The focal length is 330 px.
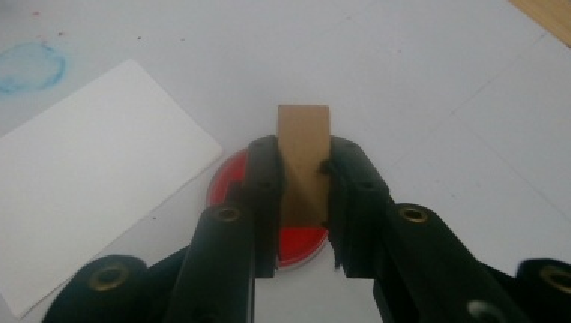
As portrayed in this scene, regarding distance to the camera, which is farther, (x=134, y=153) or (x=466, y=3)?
(x=466, y=3)

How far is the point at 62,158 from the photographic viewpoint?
8.11 inches

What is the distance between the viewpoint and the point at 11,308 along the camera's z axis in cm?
17.2

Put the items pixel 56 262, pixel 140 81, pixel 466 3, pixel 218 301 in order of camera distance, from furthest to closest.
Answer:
pixel 466 3 → pixel 140 81 → pixel 56 262 → pixel 218 301

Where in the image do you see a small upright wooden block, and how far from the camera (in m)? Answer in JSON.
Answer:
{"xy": [302, 143], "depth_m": 0.094}

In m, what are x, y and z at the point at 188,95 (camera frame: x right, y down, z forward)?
(-0.071, -0.048, 0.235)

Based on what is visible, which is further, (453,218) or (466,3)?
(466,3)

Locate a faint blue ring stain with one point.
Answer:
(27, 65)

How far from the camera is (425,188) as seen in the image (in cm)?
23.3

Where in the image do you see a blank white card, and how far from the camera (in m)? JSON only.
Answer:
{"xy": [77, 178], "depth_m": 0.203}

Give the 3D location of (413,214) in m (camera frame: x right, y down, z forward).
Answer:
(0.029, 0.012, 0.074)

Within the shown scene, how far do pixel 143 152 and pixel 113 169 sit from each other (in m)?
0.021

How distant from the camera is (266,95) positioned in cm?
24.4

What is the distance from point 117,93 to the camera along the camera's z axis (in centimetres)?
22.9

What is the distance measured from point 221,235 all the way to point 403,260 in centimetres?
3.5

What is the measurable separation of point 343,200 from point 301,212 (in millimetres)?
18

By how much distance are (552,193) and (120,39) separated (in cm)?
34.4

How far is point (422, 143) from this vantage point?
9.70 inches

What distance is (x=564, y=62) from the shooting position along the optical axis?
29.9 centimetres

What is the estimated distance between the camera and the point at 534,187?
246 mm
